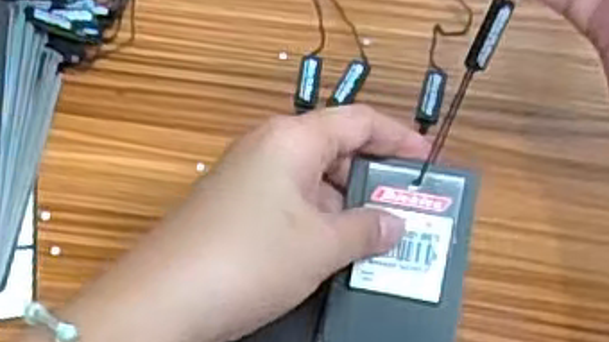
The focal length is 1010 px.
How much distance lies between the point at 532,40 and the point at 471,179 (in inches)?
4.78

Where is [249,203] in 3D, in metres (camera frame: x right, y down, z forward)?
(-0.018, 0.010, 0.324)

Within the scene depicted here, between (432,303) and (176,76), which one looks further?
(176,76)

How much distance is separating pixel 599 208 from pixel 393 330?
0.357 feet

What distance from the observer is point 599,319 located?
15.56 inches

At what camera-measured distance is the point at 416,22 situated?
1.578ft

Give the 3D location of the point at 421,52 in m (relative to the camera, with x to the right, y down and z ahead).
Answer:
(0.054, -0.054, 0.471)

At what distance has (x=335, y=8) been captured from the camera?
48.7 centimetres

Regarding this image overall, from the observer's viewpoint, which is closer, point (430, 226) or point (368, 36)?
point (430, 226)

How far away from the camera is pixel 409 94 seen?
45.9 cm

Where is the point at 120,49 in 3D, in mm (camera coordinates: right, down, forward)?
(-88, -58, 481)

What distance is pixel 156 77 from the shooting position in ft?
1.55

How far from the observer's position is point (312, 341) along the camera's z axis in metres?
0.39

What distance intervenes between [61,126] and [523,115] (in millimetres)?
208

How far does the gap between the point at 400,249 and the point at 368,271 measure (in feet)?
0.05

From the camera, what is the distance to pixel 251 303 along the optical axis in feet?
1.04

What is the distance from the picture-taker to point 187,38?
1.595ft

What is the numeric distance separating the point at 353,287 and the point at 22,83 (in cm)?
16.1

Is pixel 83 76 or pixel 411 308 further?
pixel 83 76

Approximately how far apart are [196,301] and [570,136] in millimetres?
214

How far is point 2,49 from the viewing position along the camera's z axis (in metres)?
0.40
